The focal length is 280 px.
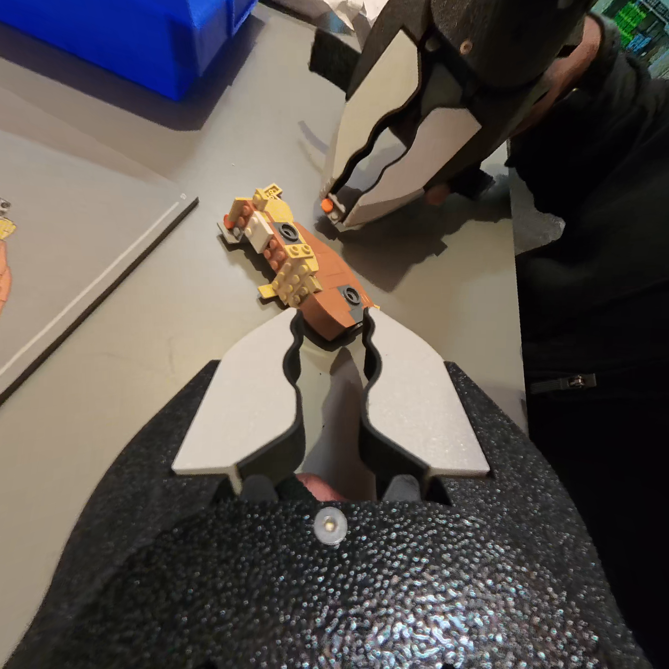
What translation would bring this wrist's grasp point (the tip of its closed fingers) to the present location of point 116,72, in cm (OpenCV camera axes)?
(-14.6, -16.5, 4.5)

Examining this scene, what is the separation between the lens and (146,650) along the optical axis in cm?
3.7

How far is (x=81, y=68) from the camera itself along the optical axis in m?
0.18

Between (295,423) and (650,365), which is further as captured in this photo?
(650,365)

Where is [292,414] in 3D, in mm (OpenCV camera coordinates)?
(-11, 21, 74)

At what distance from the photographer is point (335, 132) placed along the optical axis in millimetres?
174

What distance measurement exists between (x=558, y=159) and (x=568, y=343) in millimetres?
177

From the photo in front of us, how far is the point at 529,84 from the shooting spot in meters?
0.14

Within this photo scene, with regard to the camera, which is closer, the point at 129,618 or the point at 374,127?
the point at 129,618

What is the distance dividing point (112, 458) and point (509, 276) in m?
0.31

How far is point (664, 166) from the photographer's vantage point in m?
0.20

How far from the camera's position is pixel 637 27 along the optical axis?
291.6cm

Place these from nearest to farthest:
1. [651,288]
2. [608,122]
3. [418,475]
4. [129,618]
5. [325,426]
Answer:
[129,618]
[418,475]
[325,426]
[651,288]
[608,122]

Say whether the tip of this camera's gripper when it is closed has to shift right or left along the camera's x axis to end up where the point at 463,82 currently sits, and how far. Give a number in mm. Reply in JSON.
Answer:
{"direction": "right", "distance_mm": 72}

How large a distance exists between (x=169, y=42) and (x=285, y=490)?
0.845ft

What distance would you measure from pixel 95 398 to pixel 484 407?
150 mm

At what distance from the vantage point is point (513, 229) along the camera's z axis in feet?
1.02

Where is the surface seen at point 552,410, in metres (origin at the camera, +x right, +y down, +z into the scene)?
(0.153, 0.053, 0.197)

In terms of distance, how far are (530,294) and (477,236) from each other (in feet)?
0.24

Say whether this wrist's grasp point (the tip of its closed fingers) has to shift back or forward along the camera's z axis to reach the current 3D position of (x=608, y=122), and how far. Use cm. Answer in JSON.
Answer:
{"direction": "forward", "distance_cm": 8.2}

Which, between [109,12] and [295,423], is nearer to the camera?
[295,423]

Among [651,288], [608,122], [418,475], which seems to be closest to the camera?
[418,475]

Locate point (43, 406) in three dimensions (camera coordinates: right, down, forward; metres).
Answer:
(-0.118, 0.029, 0.114)

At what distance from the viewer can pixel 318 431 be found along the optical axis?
149 mm

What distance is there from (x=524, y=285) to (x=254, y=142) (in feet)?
0.85

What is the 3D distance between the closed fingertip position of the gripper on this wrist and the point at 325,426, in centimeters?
6.1

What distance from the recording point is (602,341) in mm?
186
